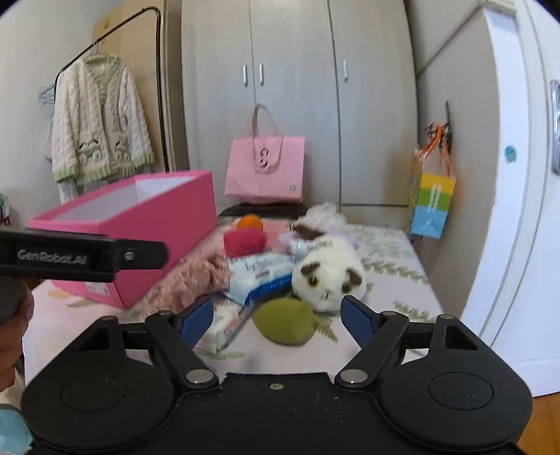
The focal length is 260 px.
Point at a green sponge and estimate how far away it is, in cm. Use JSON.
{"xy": [283, 321], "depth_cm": 21.6}
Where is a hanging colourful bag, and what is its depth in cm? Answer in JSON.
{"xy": [433, 205], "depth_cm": 64.0}
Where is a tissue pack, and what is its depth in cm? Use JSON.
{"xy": [259, 277], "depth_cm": 26.1}
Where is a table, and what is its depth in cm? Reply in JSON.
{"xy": [395, 280], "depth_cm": 30.4}
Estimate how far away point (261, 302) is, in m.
0.28
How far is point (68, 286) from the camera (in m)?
0.28
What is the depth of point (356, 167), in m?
1.04
